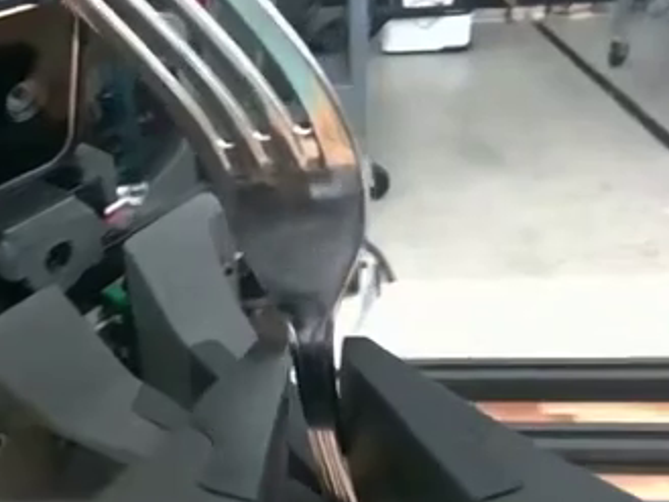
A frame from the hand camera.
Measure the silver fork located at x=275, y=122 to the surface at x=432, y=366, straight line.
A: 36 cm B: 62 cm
A
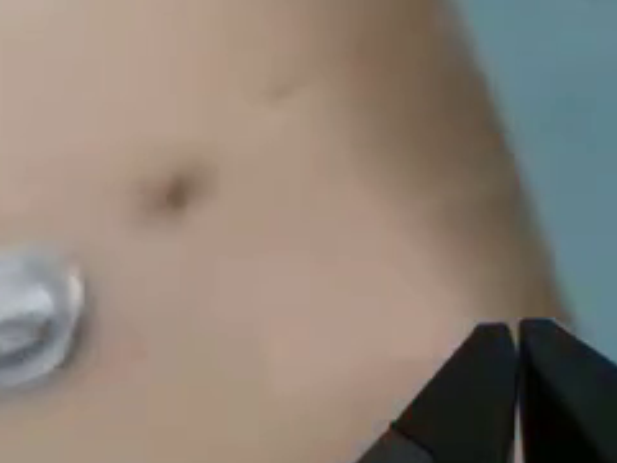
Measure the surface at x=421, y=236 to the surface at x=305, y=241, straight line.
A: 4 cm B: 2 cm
B
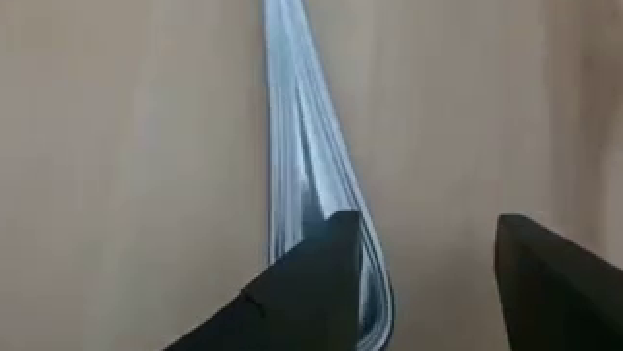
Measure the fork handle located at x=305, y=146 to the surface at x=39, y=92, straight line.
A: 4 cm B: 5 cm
B
